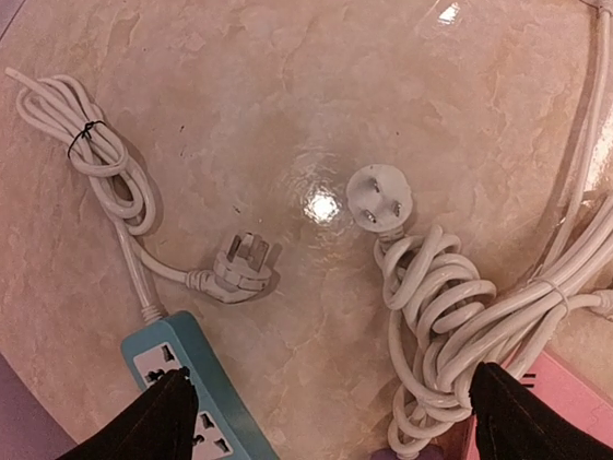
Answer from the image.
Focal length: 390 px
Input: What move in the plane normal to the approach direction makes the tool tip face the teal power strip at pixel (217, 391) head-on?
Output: left: 70 mm, down: 119 mm
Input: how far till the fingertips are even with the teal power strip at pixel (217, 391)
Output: about 80 mm
